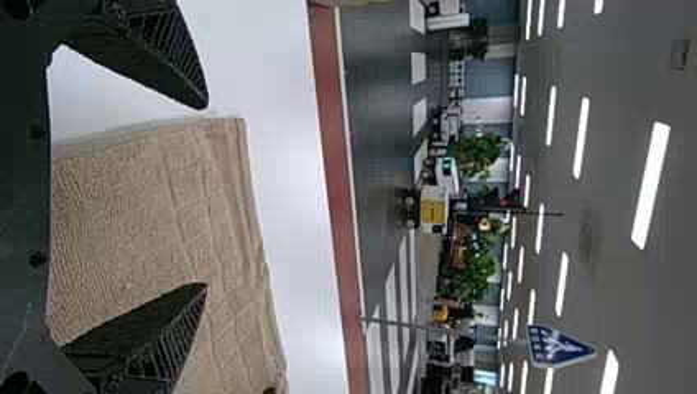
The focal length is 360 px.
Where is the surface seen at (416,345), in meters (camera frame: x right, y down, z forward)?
(1.419, 3.139, 7.408)

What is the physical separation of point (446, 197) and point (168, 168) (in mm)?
5554

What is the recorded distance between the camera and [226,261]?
30.6 cm

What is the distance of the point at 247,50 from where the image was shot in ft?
1.160

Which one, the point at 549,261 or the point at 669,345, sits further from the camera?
the point at 549,261

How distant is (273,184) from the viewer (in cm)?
41.1

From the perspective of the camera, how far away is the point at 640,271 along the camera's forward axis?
3621mm

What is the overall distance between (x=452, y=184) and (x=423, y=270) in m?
2.161

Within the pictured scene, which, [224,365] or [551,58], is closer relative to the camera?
[224,365]

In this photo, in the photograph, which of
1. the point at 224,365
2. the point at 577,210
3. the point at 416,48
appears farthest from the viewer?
the point at 416,48

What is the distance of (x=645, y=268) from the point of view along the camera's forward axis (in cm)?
352.3

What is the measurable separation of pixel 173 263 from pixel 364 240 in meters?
3.500

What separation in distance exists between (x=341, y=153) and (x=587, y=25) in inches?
203.36

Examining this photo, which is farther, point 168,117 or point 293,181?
point 293,181

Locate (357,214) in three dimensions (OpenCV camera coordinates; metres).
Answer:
(0.085, 0.181, 3.446)

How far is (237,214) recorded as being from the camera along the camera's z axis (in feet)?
1.038

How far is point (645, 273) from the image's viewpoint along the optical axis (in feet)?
11.548

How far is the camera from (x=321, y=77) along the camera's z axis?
2.550m

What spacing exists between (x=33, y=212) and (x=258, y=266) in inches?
9.93

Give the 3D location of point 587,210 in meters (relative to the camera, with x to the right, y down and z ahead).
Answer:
(3.570, 0.231, 5.276)

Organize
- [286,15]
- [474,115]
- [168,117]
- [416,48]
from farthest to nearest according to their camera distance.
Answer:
[474,115] → [416,48] → [286,15] → [168,117]

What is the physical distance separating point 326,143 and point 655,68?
3.387 metres

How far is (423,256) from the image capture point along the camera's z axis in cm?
807.9
